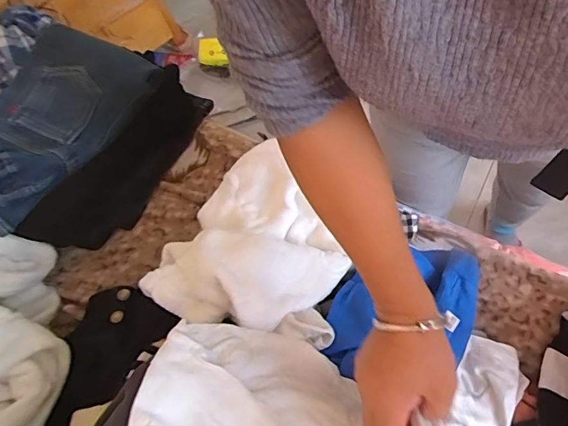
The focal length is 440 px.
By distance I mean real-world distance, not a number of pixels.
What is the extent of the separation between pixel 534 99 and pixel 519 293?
0.489 metres

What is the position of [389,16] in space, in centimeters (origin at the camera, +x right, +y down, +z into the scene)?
(5.1, -9.6, 20.1)

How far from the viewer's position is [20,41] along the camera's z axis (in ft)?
2.828

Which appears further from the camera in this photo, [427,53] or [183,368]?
[183,368]

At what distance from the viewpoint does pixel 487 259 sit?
644 mm

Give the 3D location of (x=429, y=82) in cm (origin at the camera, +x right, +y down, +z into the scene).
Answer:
(8.2, -7.3, 23.4)

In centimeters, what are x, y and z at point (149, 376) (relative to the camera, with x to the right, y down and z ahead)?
(-10.7, 13.3, 41.2)

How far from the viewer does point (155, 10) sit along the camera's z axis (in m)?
1.495

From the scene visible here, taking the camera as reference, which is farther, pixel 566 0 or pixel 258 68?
pixel 258 68

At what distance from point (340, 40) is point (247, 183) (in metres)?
0.456

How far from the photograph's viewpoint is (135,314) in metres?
0.686

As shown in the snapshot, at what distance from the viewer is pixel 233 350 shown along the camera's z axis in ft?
1.490

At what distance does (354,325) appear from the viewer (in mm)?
537

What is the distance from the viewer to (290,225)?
644mm

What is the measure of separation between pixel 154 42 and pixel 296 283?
4.099 feet

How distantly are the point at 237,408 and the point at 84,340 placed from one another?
1.117ft

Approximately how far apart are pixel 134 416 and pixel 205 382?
2.27 inches

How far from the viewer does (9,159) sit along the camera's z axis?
0.664 meters

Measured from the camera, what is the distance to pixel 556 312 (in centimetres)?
59.8

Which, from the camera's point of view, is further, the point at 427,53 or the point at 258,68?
the point at 258,68

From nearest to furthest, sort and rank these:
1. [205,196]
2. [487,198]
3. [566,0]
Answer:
[566,0] → [205,196] → [487,198]

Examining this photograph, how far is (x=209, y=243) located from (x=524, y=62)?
1.460ft

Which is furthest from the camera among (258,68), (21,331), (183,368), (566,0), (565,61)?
(21,331)
